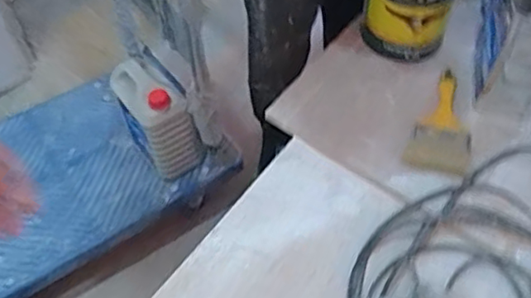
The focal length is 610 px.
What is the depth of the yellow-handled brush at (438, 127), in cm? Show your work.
Opposite edges: (450, 71), (409, 167)
Physical size across the line of sight ≈ 18.5 cm
Size in pixels = √((450 − 409)² + (167 − 71)²) = 104 px
Distance from the camera = focal length × physical size ÷ size in pixels = 610 × 18.5 ÷ 104 = 108.5 cm
